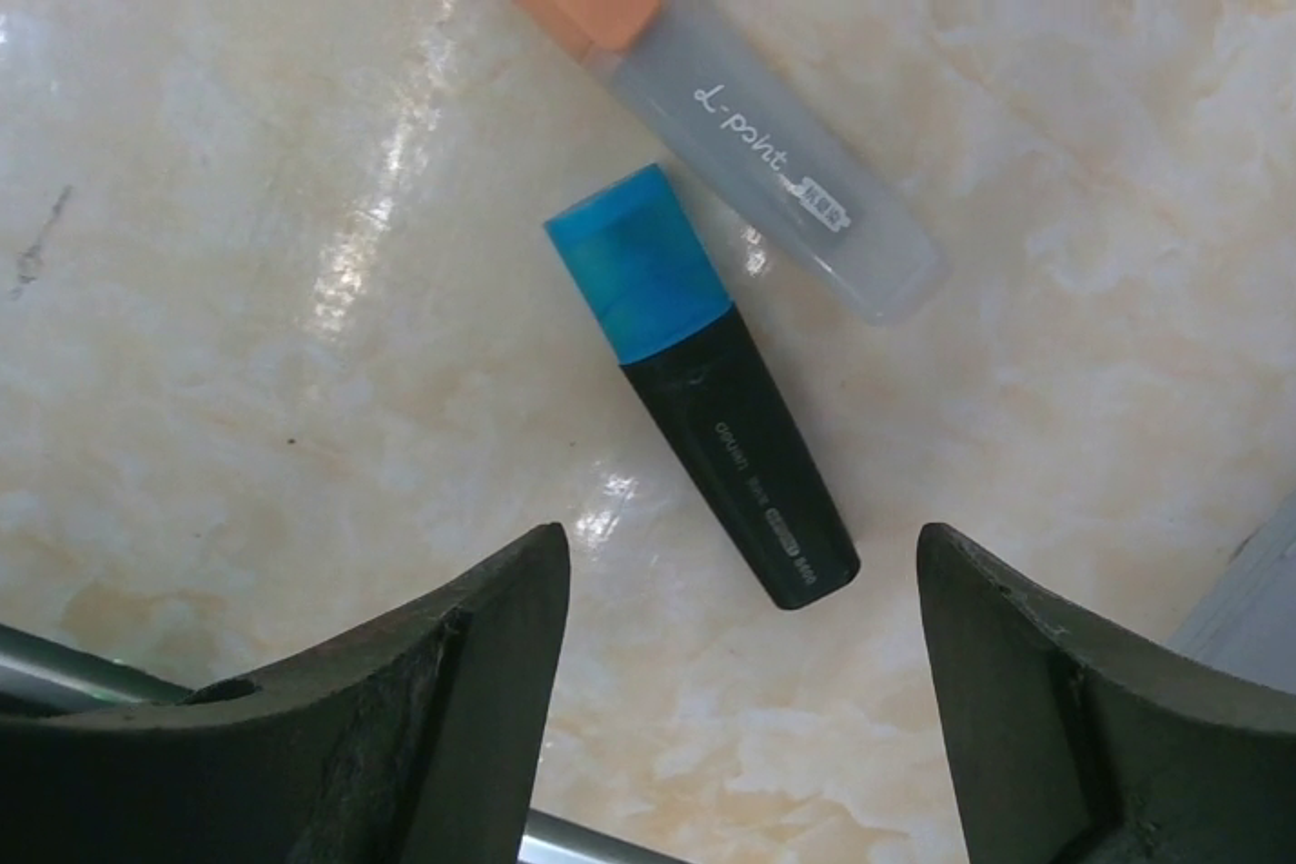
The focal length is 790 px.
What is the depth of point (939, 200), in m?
0.173
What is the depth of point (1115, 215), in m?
0.180
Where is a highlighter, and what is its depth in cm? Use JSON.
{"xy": [674, 62], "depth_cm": 14.5}
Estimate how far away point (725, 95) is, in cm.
14.8
